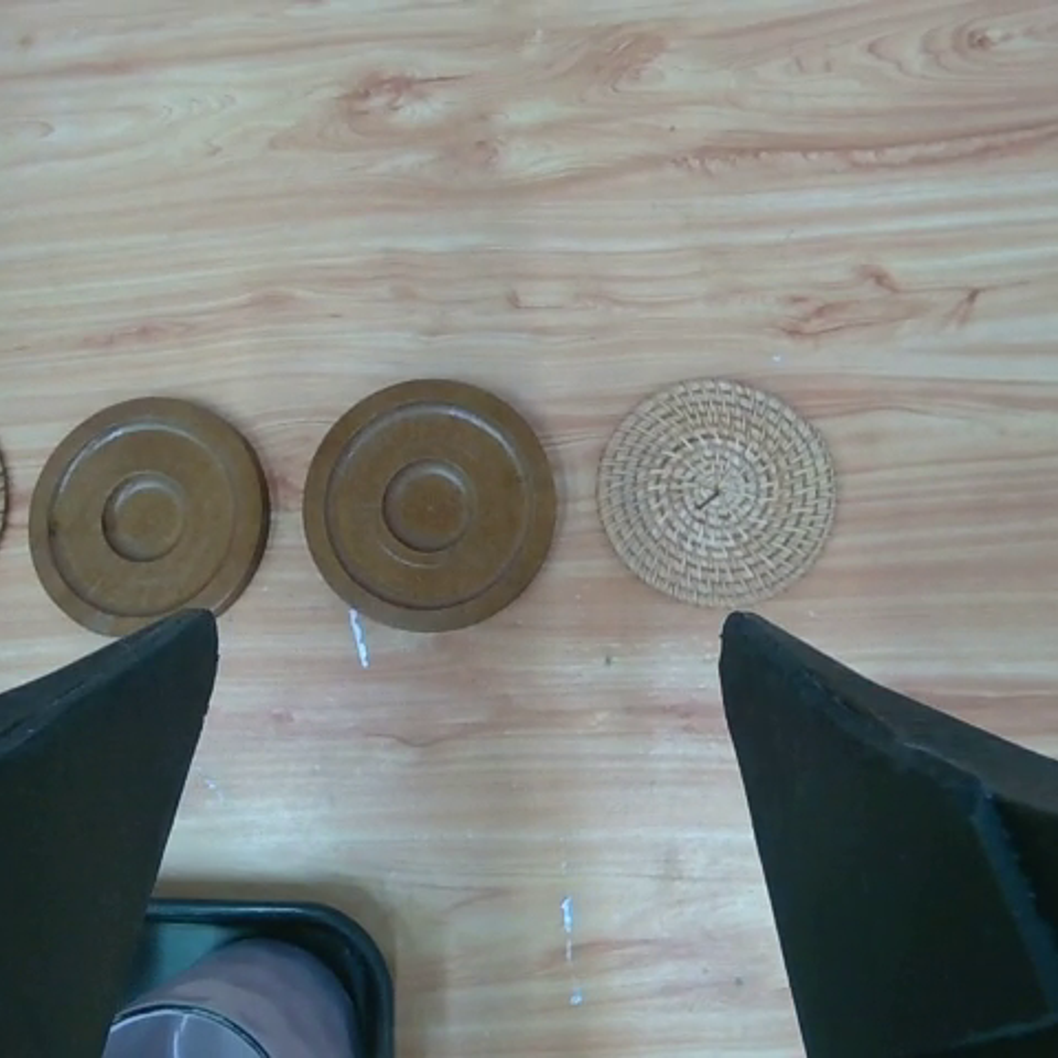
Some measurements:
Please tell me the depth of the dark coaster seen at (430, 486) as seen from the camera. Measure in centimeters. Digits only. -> 37.0
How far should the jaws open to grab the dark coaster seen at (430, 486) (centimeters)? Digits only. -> 10.8
